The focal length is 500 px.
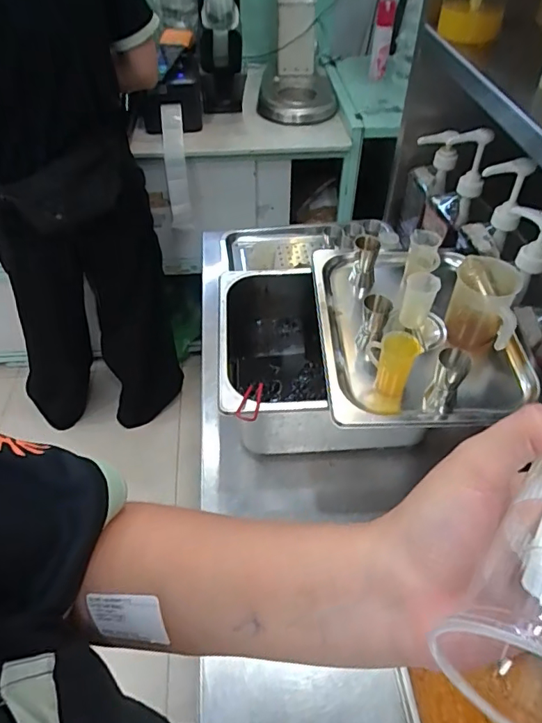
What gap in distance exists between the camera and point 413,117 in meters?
0.897

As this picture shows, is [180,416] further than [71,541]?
Yes

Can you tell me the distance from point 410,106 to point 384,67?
2.197ft

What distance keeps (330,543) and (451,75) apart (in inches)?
31.98

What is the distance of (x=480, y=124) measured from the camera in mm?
801

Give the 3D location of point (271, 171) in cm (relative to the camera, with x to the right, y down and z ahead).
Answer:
(0.0, -51.8, 133.8)

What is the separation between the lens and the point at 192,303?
6.059 ft

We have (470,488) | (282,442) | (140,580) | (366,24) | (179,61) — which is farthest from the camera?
(366,24)

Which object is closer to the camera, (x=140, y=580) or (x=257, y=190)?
(x=140, y=580)

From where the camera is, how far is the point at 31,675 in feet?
0.713

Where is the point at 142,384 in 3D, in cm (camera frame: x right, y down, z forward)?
(-43.1, 7.5, 169.9)

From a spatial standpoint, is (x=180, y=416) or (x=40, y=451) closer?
(x=40, y=451)

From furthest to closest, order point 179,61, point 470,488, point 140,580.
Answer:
point 179,61 > point 140,580 > point 470,488

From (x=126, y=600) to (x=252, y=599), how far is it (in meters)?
0.086

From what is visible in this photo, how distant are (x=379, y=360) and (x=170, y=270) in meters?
1.153

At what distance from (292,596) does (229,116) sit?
1.426 meters

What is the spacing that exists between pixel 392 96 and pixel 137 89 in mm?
720

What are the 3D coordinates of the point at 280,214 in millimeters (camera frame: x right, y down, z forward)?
(29, -438, 1470)

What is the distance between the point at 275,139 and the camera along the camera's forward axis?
131.6 centimetres

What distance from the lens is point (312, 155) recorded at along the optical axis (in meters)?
1.309

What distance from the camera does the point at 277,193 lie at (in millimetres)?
1401

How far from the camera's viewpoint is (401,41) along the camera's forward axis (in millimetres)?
1340

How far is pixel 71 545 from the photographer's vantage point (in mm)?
286
